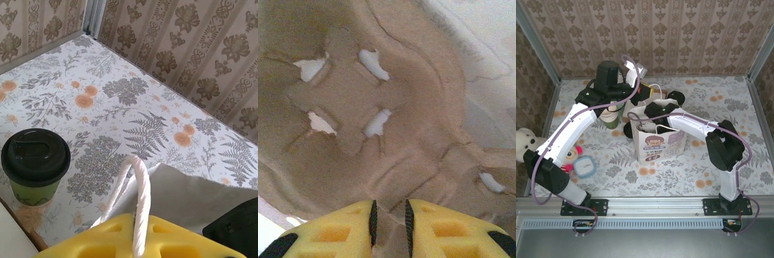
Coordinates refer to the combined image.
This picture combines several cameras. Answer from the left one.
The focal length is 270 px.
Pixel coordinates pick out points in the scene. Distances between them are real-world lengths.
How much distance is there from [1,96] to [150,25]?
16.82 inches

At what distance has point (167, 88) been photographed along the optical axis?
72.3 centimetres

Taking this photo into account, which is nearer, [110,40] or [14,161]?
[14,161]

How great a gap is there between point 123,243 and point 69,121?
1.647 feet

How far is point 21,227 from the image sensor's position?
374mm

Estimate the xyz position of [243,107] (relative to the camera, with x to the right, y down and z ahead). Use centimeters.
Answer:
(30.6, -5.8, 71.5)

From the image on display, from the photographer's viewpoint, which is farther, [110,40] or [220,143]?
[110,40]

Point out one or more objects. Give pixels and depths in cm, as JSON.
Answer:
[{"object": "lidded green coffee cup", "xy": [36, 168], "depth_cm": 33.6}]

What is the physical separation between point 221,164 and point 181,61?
0.307 metres

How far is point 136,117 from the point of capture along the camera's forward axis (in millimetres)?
621

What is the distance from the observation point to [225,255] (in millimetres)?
64

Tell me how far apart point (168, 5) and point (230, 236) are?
649 millimetres

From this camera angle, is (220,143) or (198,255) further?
(220,143)

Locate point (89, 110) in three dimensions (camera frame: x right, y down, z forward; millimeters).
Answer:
(-87, -40, 592)

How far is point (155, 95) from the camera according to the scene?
0.690m

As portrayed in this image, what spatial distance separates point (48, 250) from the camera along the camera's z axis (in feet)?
0.226

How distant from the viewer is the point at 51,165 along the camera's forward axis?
346 millimetres

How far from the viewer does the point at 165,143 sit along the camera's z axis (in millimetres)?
595
